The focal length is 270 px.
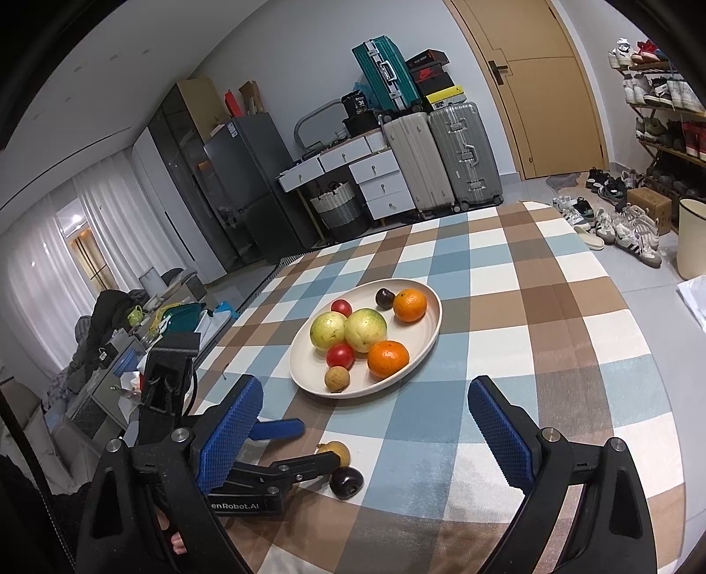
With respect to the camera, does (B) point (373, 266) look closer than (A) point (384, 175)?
Yes

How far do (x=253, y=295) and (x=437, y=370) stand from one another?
7.053 ft

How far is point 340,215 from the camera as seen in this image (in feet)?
6.648

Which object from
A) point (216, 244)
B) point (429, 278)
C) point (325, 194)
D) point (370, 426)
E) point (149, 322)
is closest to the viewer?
point (370, 426)

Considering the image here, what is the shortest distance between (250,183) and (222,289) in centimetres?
137.3

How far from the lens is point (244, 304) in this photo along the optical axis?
2.089 meters

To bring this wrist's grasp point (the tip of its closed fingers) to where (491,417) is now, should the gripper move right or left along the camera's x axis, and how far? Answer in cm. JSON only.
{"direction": "right", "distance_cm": 4.7}

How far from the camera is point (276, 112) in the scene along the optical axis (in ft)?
6.467

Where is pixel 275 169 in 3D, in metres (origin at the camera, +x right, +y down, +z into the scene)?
(-0.792, -1.195, 2.053)

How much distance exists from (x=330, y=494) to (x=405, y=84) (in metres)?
1.973

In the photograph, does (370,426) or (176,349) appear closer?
(176,349)

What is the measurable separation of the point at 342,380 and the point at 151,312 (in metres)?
1.496

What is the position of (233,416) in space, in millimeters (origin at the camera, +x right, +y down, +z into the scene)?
(-47, 39, 83)

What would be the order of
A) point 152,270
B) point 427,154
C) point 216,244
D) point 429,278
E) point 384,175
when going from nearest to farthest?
point 429,278 → point 152,270 → point 427,154 → point 384,175 → point 216,244

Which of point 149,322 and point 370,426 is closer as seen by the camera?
point 370,426

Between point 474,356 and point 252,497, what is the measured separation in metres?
0.226

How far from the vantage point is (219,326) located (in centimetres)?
87.0

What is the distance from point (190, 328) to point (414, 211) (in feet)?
5.367

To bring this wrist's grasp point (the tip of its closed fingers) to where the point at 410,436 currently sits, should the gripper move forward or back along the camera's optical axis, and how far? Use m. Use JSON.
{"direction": "forward", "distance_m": 0.080}

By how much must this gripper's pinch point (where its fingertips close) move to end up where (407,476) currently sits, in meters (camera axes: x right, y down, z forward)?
(0.031, 0.096, 0.051)

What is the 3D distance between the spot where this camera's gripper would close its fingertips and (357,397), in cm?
15.1

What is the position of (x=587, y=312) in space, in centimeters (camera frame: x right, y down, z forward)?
(23.3, 0.6, 21.5)

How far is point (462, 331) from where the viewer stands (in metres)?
0.282

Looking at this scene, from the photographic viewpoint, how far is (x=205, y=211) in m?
2.507

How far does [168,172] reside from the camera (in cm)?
226.0

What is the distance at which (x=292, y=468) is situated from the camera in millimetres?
161

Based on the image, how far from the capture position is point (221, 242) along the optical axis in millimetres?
2768
